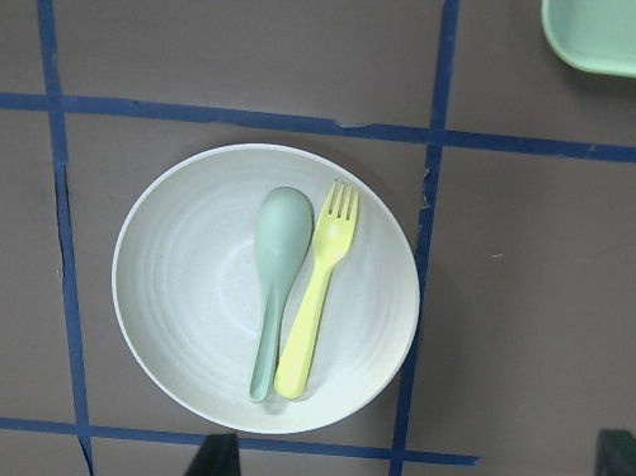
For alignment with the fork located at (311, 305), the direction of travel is left.
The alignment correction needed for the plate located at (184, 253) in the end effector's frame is 14.3 cm to the left and 2.2 cm up.
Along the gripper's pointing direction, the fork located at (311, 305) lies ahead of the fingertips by 24.2 cm.
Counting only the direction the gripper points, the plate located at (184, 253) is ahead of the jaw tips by 24.3 cm.
